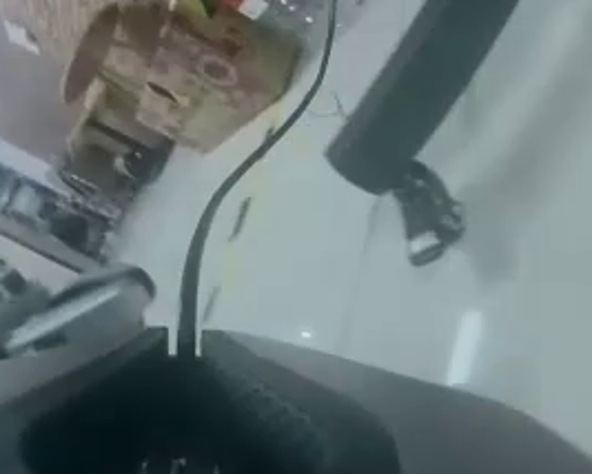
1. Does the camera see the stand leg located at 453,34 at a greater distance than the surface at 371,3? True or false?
False
